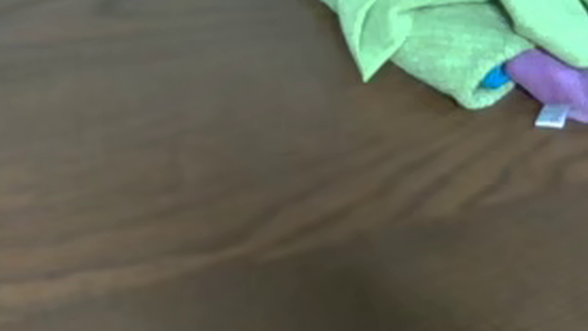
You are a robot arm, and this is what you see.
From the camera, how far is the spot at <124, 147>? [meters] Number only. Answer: 0.468
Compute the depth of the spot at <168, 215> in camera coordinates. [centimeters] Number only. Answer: 43.6
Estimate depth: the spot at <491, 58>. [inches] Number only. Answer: 19.0
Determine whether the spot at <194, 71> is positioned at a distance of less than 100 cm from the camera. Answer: Yes
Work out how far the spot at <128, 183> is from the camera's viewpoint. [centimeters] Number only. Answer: 44.9
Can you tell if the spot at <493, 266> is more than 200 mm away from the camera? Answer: Yes
